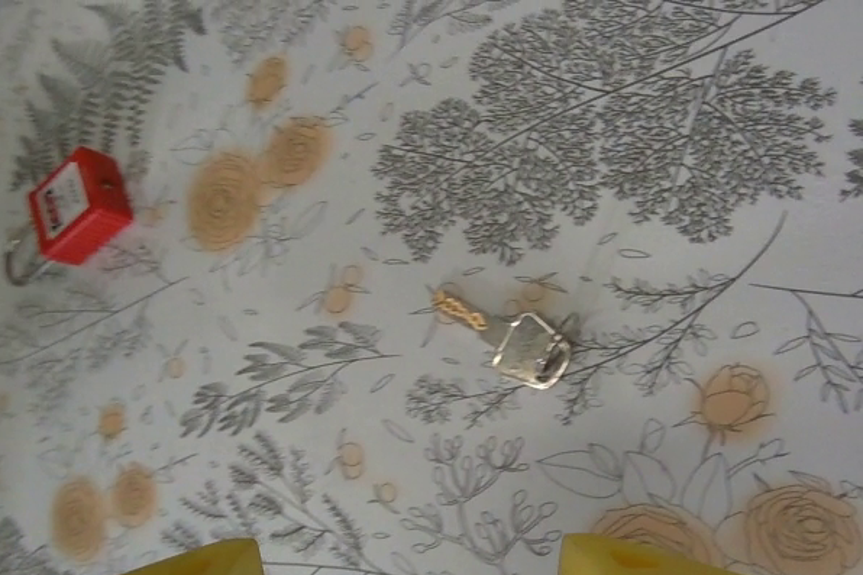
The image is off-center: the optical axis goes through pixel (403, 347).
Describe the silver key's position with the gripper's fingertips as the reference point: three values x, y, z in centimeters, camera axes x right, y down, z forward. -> (4.1, -3.4, 9.6)
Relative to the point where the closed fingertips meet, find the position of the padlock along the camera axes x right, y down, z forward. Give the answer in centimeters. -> (-15.5, -10.1, 17.2)
